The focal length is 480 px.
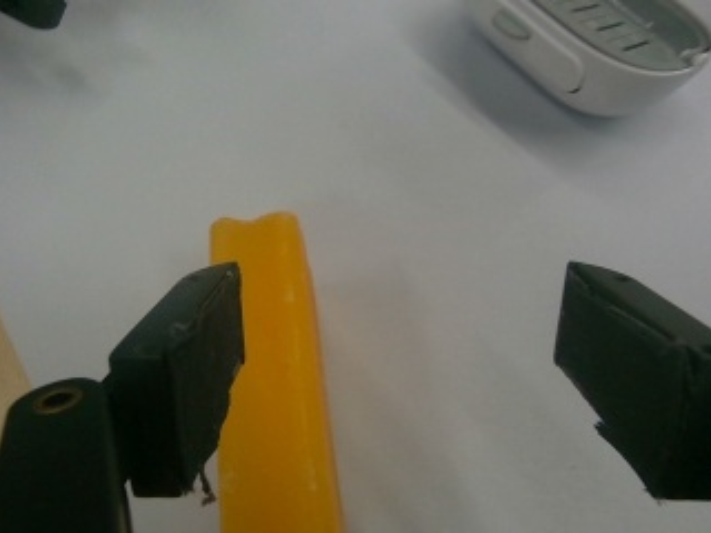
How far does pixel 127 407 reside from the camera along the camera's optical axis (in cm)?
6.6

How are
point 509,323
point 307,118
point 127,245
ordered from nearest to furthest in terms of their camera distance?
point 509,323, point 127,245, point 307,118

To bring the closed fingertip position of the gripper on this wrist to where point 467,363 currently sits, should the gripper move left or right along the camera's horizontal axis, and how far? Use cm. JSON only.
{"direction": "right", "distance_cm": 3.7}

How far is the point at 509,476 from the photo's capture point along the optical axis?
18.2cm

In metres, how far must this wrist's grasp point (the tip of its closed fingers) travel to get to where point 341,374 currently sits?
0.10

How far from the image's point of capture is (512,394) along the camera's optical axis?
0.19 metres

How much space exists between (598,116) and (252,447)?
0.23 metres

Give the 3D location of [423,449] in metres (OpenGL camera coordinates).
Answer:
(0.026, -0.071, -0.187)

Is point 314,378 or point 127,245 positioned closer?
point 314,378

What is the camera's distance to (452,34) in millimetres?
277

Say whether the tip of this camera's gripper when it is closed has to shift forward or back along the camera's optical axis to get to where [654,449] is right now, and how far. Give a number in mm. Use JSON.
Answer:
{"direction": "back", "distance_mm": 41}

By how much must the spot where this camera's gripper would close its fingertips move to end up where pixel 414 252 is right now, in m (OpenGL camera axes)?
(0.017, 0.013, -0.109)

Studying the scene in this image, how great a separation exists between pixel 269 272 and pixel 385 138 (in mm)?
123

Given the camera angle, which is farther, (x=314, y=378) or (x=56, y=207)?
(x=56, y=207)

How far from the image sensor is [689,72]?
0.20 m

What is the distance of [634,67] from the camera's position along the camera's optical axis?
0.20 m

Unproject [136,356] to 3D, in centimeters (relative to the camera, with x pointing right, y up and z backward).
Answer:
(-3.0, -1.2, -6.5)

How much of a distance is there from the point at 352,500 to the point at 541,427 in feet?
0.26

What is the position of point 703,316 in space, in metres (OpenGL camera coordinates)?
(0.149, -0.021, -0.204)

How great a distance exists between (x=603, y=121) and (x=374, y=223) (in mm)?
134

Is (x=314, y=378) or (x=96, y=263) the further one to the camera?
(x=96, y=263)

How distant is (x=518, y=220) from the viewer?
226 mm

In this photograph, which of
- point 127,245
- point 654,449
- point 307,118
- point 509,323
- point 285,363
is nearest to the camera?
point 654,449

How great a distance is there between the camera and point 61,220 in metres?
0.23

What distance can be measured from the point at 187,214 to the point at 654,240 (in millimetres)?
219

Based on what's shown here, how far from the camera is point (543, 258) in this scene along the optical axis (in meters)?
0.22

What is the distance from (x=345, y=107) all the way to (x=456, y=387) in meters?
0.15
